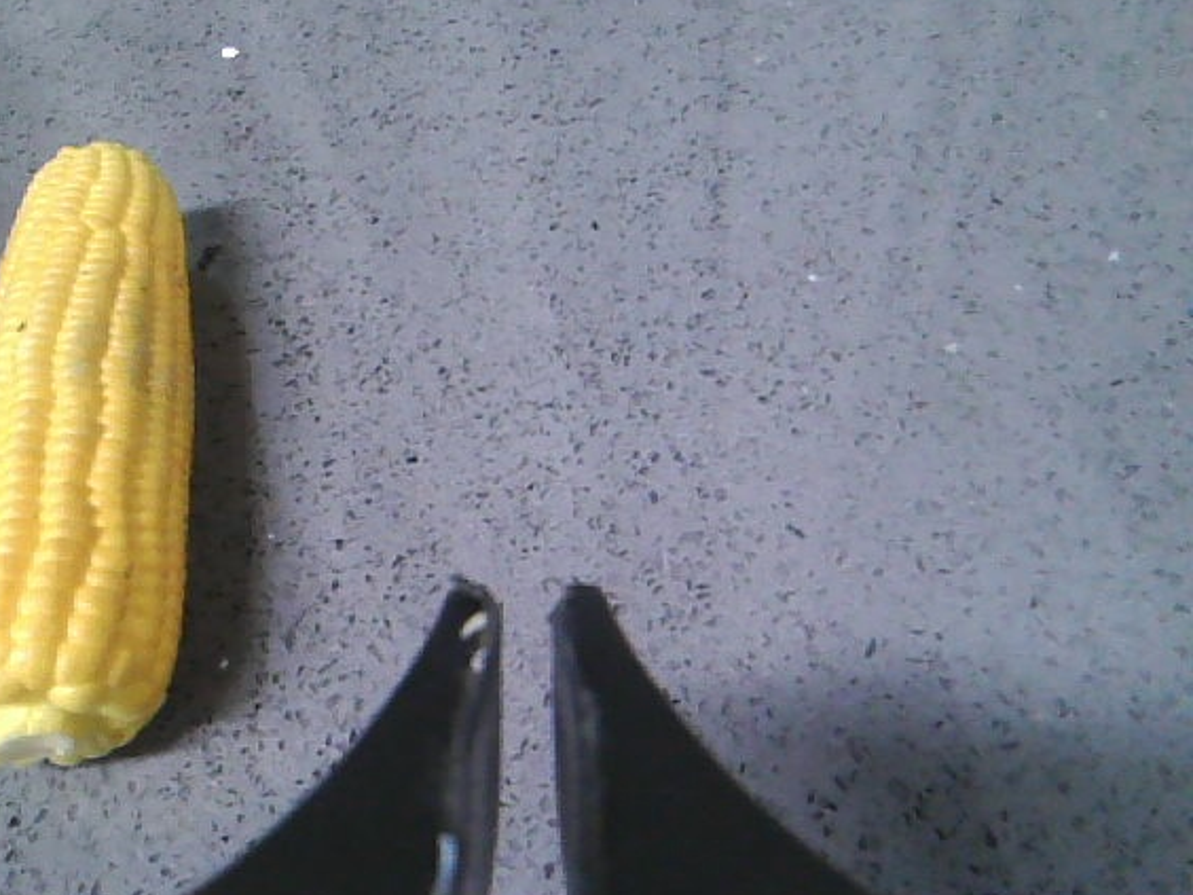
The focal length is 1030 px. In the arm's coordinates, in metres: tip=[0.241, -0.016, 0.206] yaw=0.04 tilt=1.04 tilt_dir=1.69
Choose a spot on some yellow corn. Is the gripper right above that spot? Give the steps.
Yellow corn: at (43, 610)
Where the gripper would land: (602, 871)
Error right in the image ≈ -0.093 m
Error up in the image ≈ 0.037 m
Image right, in the arm's axes = (cos(yaw), sin(yaw)) = (cos(0.04), sin(0.04)) = (0.999, 0.040)
Image up, in the arm's axes = (-sin(yaw), cos(yaw)) = (-0.040, 0.999)
Move = error right × image right + error up × image up = -0.093 × (0.999, 0.040) + 0.037 × (-0.040, 0.999) = (-0.094, 0.033) m
Goal = tip + move = (0.241, -0.016) + (-0.094, 0.033) = (0.147, 0.017) m
Length of the move = √((-0.094)² + 0.033²) = 0.100 m
Lined up (within 0.02 m)? 0.100 ≥ 0.02, so no
